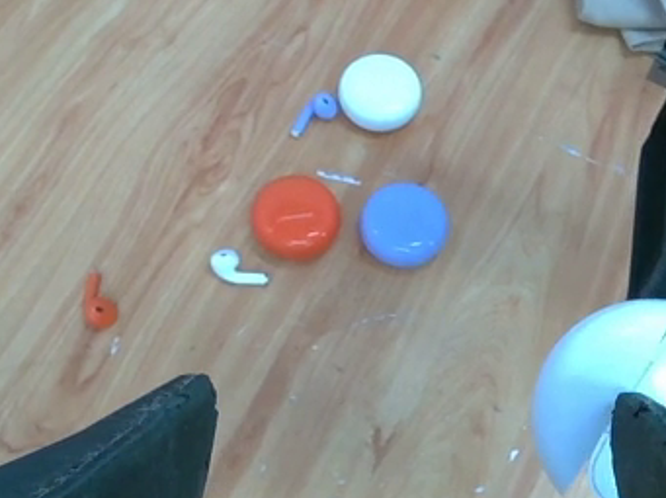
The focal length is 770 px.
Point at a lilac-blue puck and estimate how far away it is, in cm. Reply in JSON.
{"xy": [405, 219], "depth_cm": 42.4}
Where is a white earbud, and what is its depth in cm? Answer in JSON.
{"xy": [227, 258], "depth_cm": 41.7}
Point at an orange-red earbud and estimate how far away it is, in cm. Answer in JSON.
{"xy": [100, 315], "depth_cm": 40.1}
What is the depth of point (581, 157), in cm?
47.0
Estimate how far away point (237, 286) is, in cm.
42.0
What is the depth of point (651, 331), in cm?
15.6
